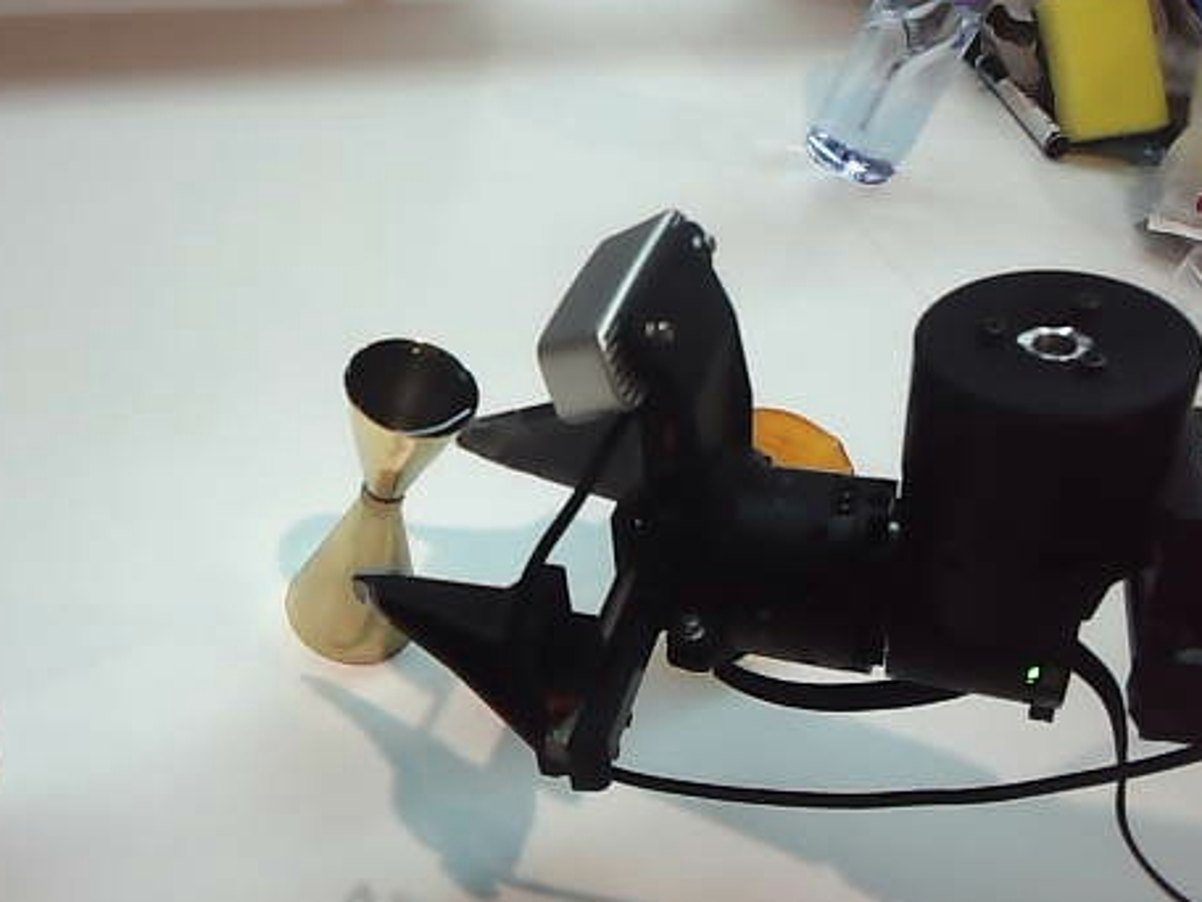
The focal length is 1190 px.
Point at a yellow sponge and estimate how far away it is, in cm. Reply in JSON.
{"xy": [1097, 27], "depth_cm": 83.1}
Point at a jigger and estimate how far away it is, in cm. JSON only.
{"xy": [412, 396], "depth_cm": 38.1}
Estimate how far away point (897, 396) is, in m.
0.628
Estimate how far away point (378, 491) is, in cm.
40.0
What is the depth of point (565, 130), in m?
0.721
